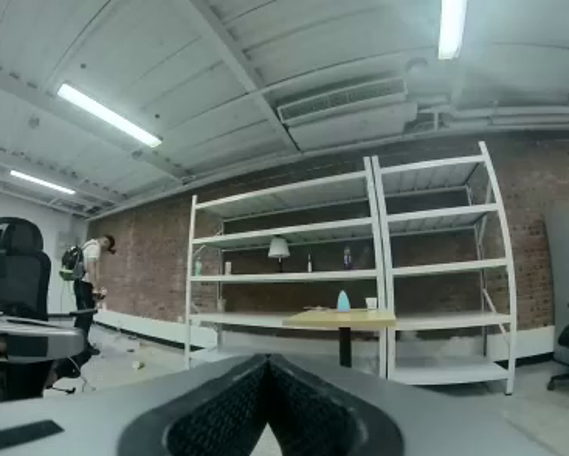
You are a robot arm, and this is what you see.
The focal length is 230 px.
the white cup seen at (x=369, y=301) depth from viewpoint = 1.4m
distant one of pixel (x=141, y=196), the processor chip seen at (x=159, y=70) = not in frame
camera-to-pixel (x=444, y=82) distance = 2.1m
